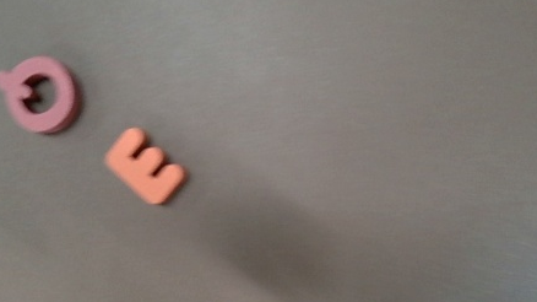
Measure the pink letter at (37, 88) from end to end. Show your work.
Real size ≈ 3.5 cm
Opposite edges: (23, 61), (58, 130)
Apparent size = sqrt((58 - 23)^2 + (130 - 61)^2) = 77 px
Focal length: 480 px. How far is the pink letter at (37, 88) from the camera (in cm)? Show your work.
Depth = focal length * real size / apparent size = 480 * 3.5 / 77 = 21.8 cm
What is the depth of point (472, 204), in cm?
19.1
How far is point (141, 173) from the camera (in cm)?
20.7
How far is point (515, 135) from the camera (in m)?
0.186
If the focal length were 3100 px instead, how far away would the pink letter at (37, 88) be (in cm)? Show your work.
Depth = focal length * real size / apparent size = 3100 * 3.5 / 77 = 140.9 cm
